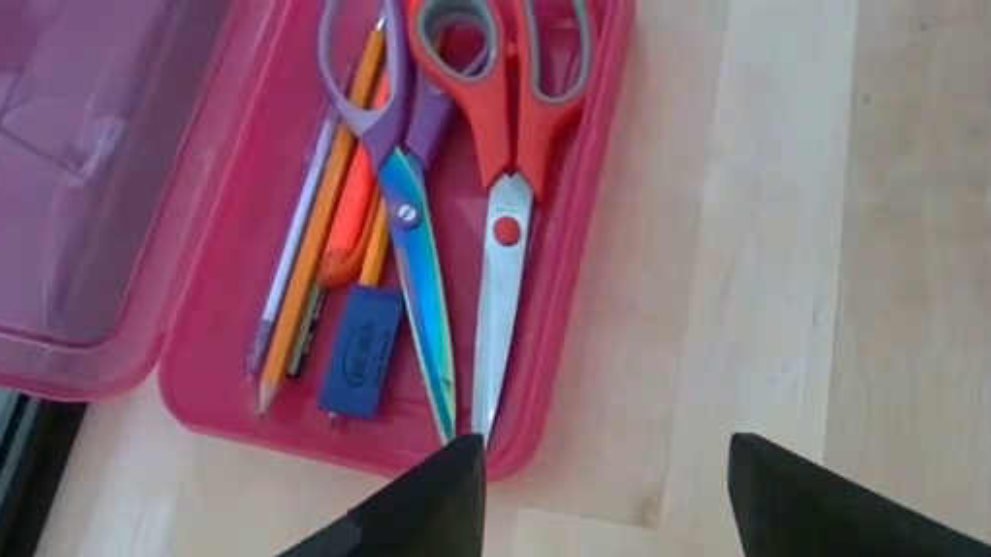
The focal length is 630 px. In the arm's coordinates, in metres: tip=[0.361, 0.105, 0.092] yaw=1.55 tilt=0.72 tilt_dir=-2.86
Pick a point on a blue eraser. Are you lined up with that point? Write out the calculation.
Blue eraser: at (359, 354)
Spot straight below the gripper: (665, 512)
Error right in the image ≈ -0.106 m
Error up in the image ≈ 0.059 m
Image right, in the arm's axes = (cos(yaw), sin(yaw)) = (cos(1.55), sin(1.55)) = (0.021, 1.000)
Image up, in the arm's axes = (-sin(yaw), cos(yaw)) = (-1.000, 0.021)
Move = error right × image right + error up × image up = -0.106 × (0.021, 1.000) + 0.059 × (-1.000, 0.021) = (-0.061, -0.105) m
Goal = tip + move = (0.361, 0.105) + (-0.061, -0.105) = (0.300, 0.000) m
Distance to move = √((-0.061)² + (-0.105)²) = 0.121 m
Lined up (within 0.02 m)? 0.121 ≥ 0.02, so no
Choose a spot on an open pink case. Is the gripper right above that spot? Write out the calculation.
Open pink case: at (220, 396)
Spot straight below the gripper: (665, 512)
Error right in the image ≈ -0.155 m
Error up in the image ≈ 0.044 m
Image right, in the arm's axes = (cos(yaw), sin(yaw)) = (cos(1.55), sin(1.55)) = (0.021, 1.000)
Image up, in the arm's axes = (-sin(yaw), cos(yaw)) = (-1.000, 0.021)
Move = error right × image right + error up × image up = -0.155 × (0.021, 1.000) + 0.044 × (-1.000, 0.021) = (-0.047, -0.154) m
Goal = tip + move = (0.361, 0.105) + (-0.047, -0.154) = (0.314, -0.049) m
Distance to move = √((-0.047)² + (-0.154)²) = 0.161 m
Lined up (within 0.02 m)? 0.161 ≥ 0.02, so no
